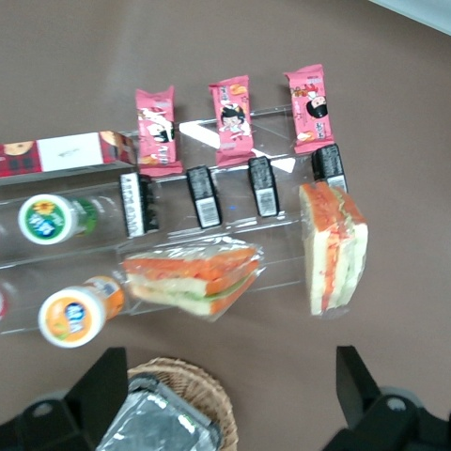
Prompt: If the sandwich were removed, would the number of items to the left of the gripper, from the camera's view, go down?
Response: no

Prompt: To extend this photo's scene beyond the sandwich, continuing away from the gripper, should I add canvas on the right or left edge?
Response: right

